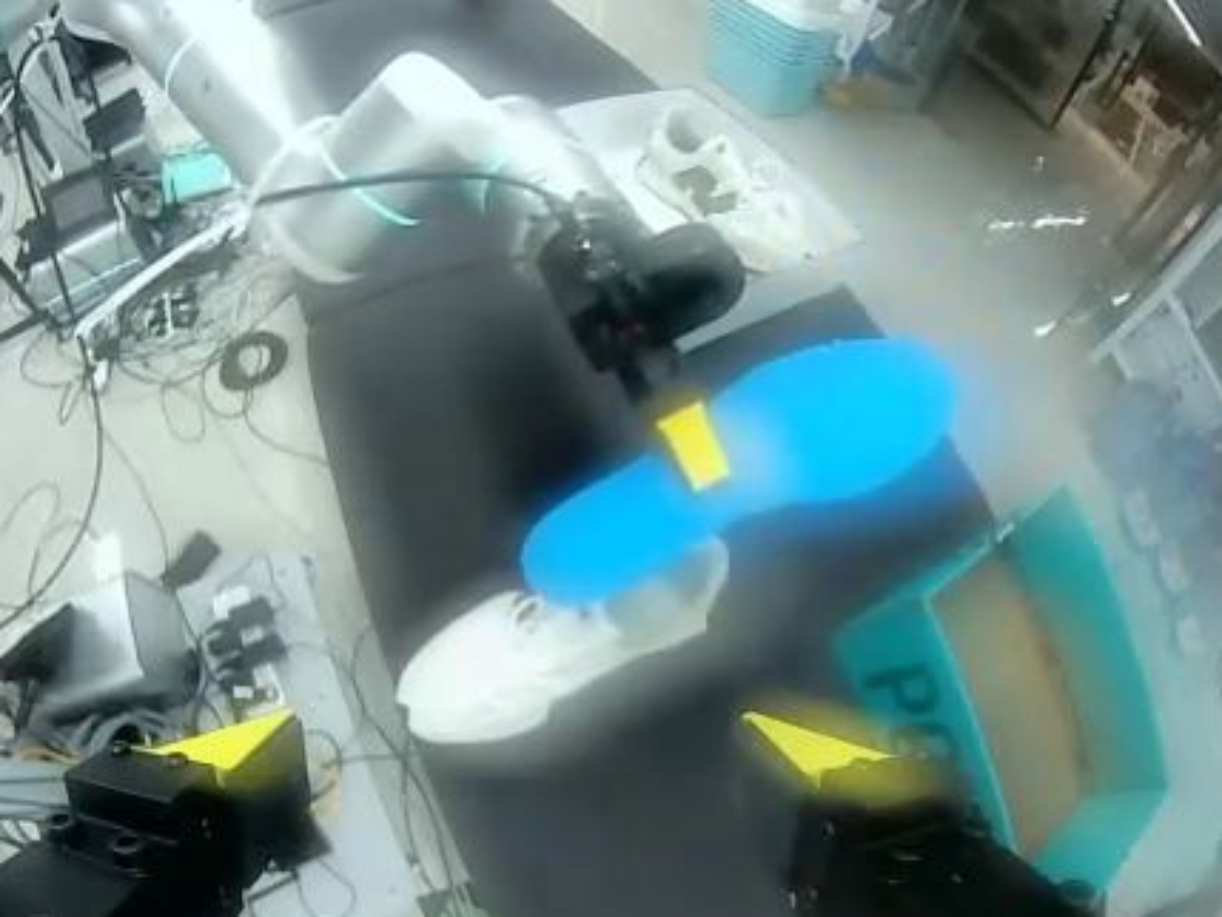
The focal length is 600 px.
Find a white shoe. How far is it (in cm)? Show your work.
Pixel: (485, 682)
Endpoints: (407, 716), (726, 557)
Span in the image = sqrt((726 - 407)^2 + (716 - 557)^2) = 356 px
True span ≈ 27.6 cm
Distance = focal length * true span / span in the image = 600 * 27.6 / 356 = 46.5 cm
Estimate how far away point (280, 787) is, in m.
0.09
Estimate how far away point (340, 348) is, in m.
0.64
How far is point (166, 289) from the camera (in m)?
1.59
